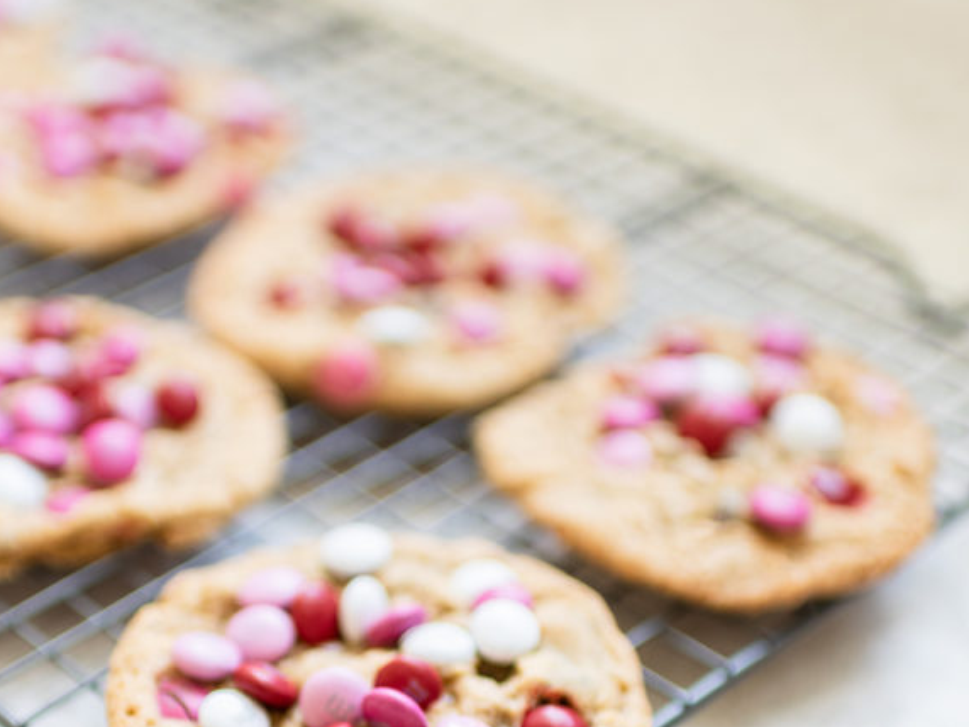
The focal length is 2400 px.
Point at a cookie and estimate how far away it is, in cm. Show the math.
Location: (378, 710)
Edges: (107, 705), (649, 715)
Size in the image = sqrt((649 - 107)^2 + (715 - 705)^2) = 542 px
True size ≈ 9.7 cm
Depth = focal length * true size / size in the image = 2400 * 9.7 / 542 = 43.0 cm
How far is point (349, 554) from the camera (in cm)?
45.8
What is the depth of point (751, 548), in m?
0.47
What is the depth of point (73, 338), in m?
0.53
